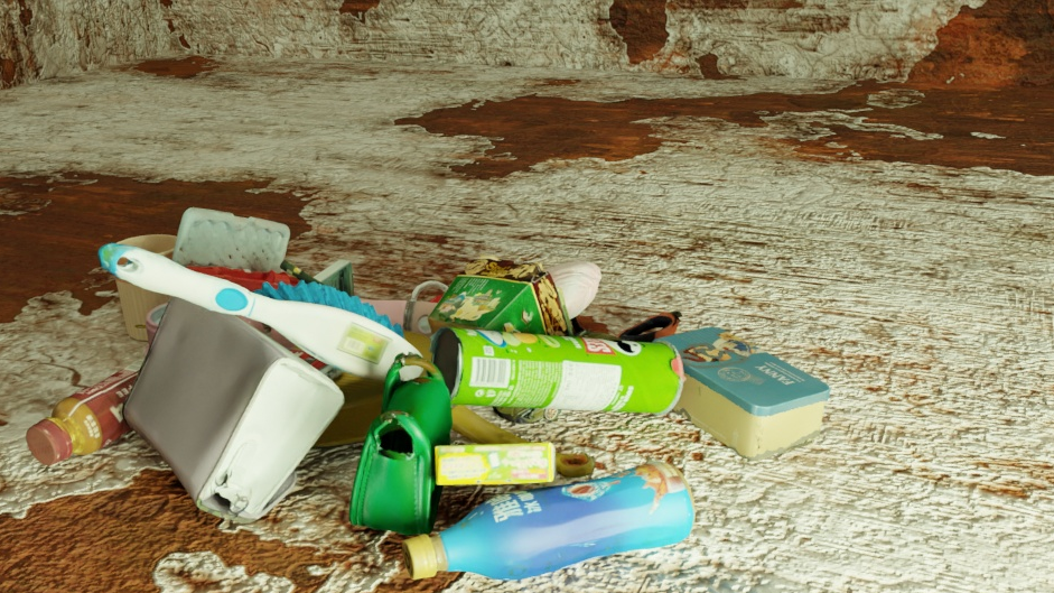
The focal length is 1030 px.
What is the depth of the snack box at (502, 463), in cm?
82.0
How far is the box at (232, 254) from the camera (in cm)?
121.1
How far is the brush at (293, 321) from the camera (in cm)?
85.0
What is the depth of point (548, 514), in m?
0.733
